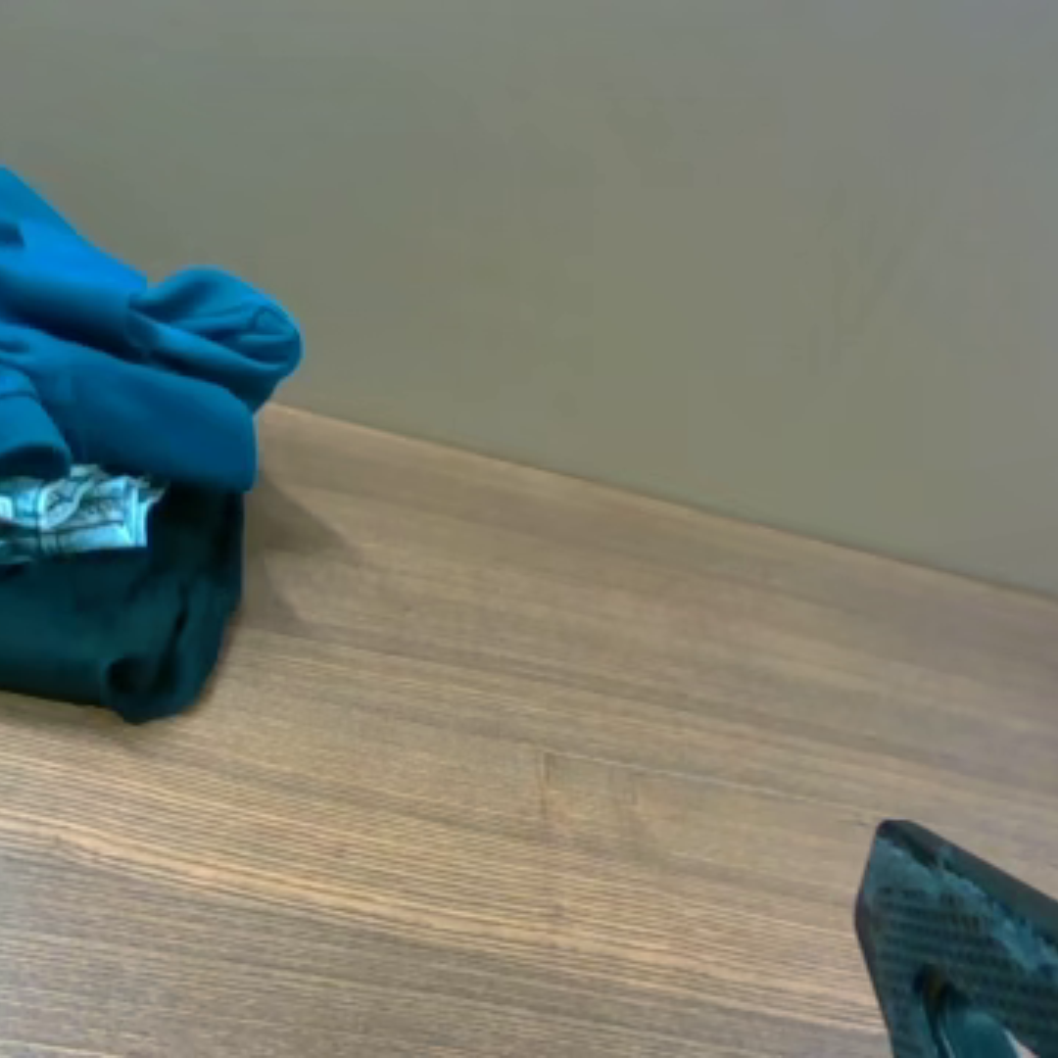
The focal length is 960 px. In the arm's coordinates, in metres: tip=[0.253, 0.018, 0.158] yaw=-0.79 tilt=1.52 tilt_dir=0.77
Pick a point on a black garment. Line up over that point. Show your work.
Black garment: pixel (89, 630)
Spot straight below the gripper: below the image
Gap right in the image ≈ -0.079 m
Gap up in the image ≈ 0.208 m
Image right, in the arm's axes = (cos(yaw), sin(yaw)) = (cos(-0.79), sin(-0.79)) = (0.704, -0.710)
Image up, in the arm's axes = (-sin(yaw), cos(yaw)) = (0.710, 0.704)
Move = gap right · image right + gap up · image up = -0.079 · (0.704, -0.710) + 0.208 · (0.710, 0.704) = (0.092, 0.203) m
New position = tip + move = (0.253, 0.018) + (0.092, 0.203) = (0.345, 0.221) m
Distance to move = √(0.092² + 0.203²) = 0.223 m
Lined up already (within 0.02 m)? 0.223 ≥ 0.02, so no
